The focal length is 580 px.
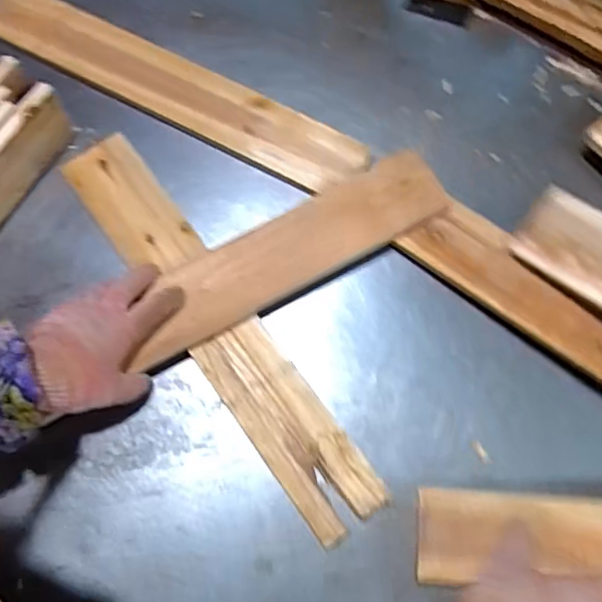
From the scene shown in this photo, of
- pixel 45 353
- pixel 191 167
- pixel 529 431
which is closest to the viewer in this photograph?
pixel 45 353

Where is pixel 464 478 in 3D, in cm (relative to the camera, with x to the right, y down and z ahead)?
(15.9, 17.3, 56.5)

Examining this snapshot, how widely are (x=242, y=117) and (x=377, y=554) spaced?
480 mm

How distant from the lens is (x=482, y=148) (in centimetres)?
67.1

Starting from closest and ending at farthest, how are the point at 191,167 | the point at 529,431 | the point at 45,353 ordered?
the point at 45,353 → the point at 529,431 → the point at 191,167

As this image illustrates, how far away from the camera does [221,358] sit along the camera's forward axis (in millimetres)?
583

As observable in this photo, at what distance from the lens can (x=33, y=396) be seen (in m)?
0.468

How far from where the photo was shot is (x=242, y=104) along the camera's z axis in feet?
2.164

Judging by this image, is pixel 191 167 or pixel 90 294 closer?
pixel 90 294

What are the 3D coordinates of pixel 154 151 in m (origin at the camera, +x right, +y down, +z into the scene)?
(-0.170, -0.173, 0.667)

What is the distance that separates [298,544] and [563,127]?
54.2 centimetres

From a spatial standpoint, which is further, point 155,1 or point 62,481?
point 155,1

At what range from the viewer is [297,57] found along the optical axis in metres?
0.686

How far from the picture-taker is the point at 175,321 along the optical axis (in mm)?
565

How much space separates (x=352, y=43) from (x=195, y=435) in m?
0.489

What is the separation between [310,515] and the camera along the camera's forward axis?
0.550 m

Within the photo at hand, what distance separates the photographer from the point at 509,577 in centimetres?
44.3

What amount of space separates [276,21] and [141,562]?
0.611 metres

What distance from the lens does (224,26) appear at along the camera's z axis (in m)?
0.695

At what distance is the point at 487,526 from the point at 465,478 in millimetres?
52

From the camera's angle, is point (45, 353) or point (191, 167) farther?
point (191, 167)

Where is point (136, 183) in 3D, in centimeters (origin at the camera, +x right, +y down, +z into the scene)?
(-17.8, -12.8, 62.5)

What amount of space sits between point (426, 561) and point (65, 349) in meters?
0.376
